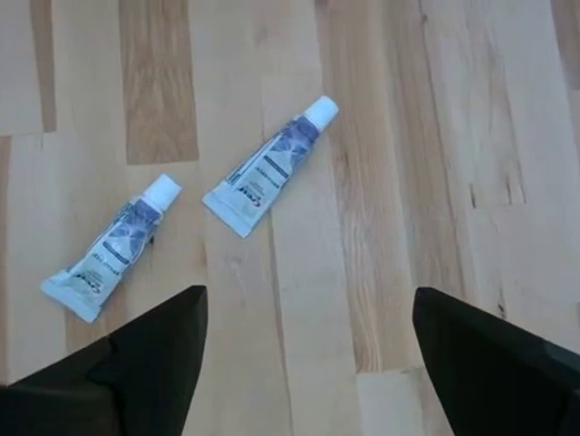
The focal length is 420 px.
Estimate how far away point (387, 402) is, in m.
0.262
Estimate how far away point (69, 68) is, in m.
0.273
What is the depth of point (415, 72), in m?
0.289
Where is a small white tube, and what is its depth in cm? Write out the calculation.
Position in the image: (81, 287)
Endpoints: (65, 305), (149, 185)
Size in the image = sqrt((149 - 65)**2 + (305 - 185)**2) = 146 px
True size ~ 8.8 cm
Depth = focal length * true size / size in the image = 420 * 8.8 / 146 = 25.3 cm
